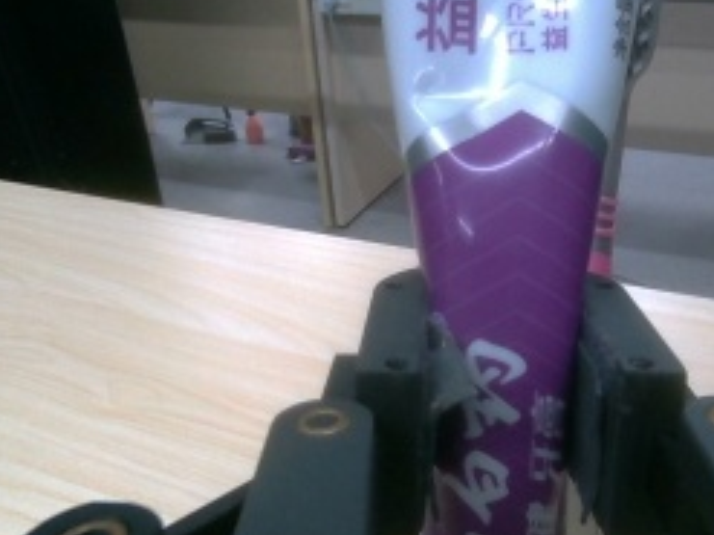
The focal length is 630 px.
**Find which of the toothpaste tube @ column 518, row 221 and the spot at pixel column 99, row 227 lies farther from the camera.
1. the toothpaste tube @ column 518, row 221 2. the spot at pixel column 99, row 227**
2

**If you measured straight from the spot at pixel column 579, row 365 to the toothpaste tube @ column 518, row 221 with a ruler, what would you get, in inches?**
0.8 in

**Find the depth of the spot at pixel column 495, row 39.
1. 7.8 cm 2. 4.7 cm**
1

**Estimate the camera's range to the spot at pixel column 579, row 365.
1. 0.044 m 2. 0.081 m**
2

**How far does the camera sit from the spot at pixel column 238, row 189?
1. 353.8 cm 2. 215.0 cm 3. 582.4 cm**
2

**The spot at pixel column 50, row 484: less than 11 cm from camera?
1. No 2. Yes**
1

